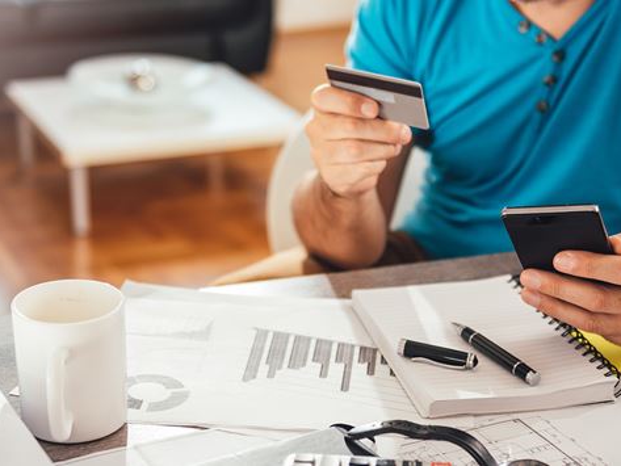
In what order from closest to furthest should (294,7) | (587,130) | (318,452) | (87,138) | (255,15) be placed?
(318,452) → (587,130) → (87,138) → (255,15) → (294,7)

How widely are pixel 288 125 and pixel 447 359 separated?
195cm

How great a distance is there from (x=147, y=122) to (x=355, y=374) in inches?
77.2

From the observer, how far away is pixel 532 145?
131 cm

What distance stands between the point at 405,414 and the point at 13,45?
2.81 metres

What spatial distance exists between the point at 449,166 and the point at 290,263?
9.2 inches

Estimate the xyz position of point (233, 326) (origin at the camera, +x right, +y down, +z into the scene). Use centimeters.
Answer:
(-6, 8, 94)

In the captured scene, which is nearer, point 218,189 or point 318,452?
point 318,452

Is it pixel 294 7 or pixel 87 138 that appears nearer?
pixel 87 138

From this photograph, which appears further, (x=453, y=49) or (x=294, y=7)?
(x=294, y=7)

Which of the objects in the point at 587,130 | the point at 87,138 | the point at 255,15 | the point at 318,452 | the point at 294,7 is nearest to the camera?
the point at 318,452

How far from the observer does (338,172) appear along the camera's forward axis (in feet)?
3.70

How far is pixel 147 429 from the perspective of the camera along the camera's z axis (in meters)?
0.80

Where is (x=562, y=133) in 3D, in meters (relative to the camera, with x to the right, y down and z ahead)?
(0.29, -0.11, 1.29)

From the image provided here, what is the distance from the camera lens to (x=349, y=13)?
16.5ft

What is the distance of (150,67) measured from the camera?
3.00 m

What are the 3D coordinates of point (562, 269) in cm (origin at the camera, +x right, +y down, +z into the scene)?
(19, 3, 87)

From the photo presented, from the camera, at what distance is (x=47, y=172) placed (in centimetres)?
314

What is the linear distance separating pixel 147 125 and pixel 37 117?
290mm

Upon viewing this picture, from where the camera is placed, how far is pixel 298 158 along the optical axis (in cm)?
151

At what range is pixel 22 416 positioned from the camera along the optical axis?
2.55ft

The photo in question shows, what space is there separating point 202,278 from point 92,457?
1743mm

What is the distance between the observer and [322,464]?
28.2 inches
